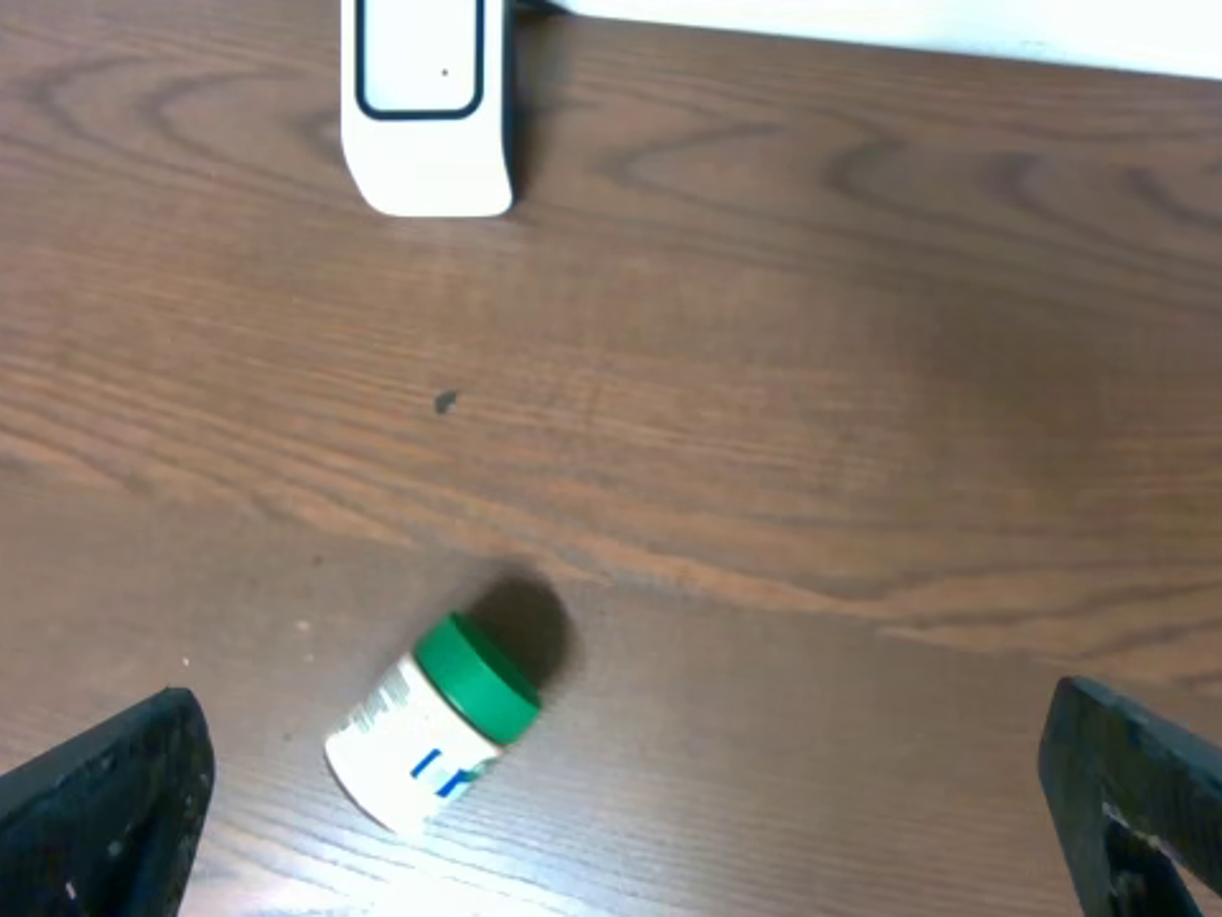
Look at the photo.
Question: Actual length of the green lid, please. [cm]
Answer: about 6.2 cm

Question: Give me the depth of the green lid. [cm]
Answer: about 37.5 cm

